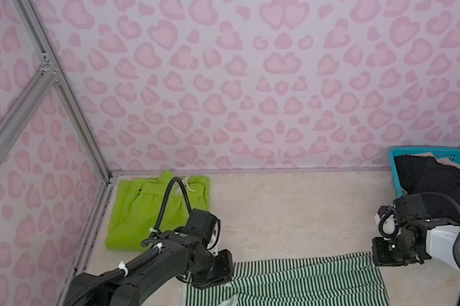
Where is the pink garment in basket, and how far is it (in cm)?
(445, 160), 114.7 cm
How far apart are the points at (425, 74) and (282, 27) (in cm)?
41.8
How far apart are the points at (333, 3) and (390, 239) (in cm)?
57.4
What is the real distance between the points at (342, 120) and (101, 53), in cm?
70.0
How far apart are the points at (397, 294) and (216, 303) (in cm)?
46.6
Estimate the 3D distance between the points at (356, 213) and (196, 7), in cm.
71.5
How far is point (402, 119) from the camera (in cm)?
111.5
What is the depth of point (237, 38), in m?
0.938
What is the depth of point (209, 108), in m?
1.087
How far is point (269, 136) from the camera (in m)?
1.161
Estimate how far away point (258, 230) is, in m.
1.080
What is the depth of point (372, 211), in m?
1.130
